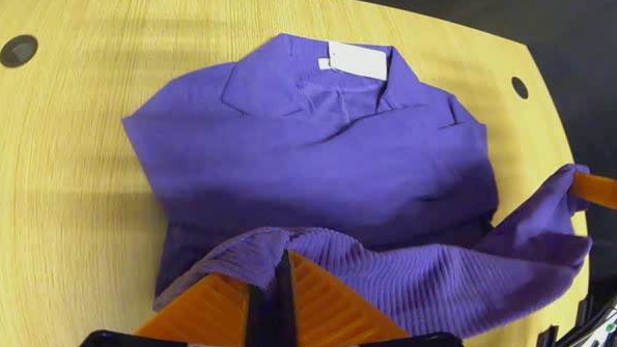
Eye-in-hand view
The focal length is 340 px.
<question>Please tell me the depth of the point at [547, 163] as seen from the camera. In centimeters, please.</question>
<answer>55.5</answer>
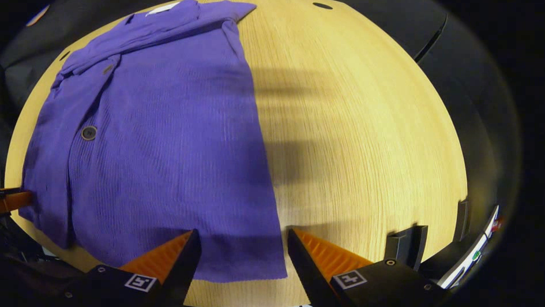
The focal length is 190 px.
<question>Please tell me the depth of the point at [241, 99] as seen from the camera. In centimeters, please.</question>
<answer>16.6</answer>
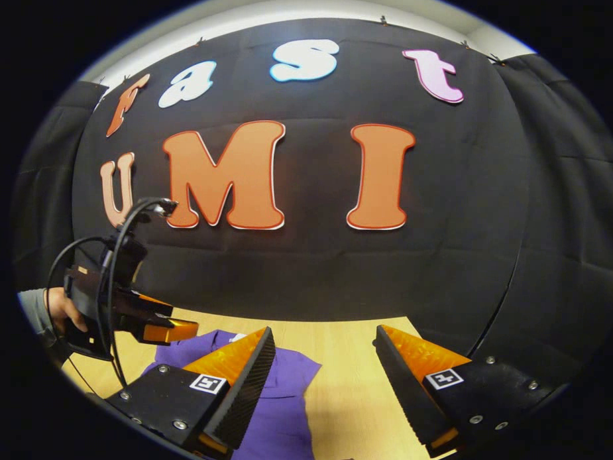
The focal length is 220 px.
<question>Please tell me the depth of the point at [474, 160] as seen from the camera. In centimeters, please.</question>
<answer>46.5</answer>
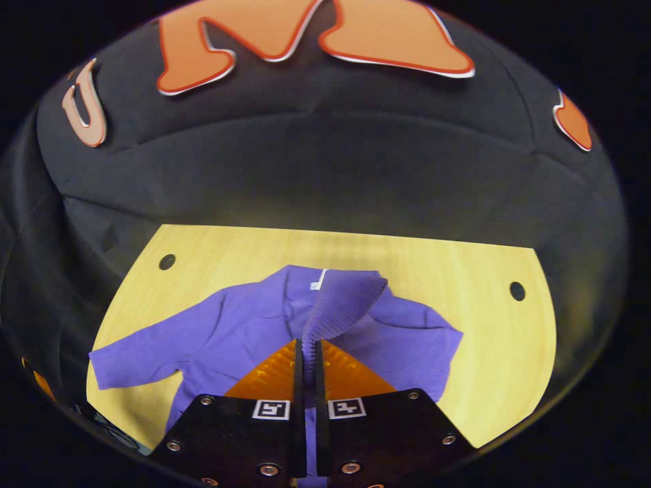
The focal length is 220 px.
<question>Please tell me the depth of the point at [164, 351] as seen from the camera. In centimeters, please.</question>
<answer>27.3</answer>
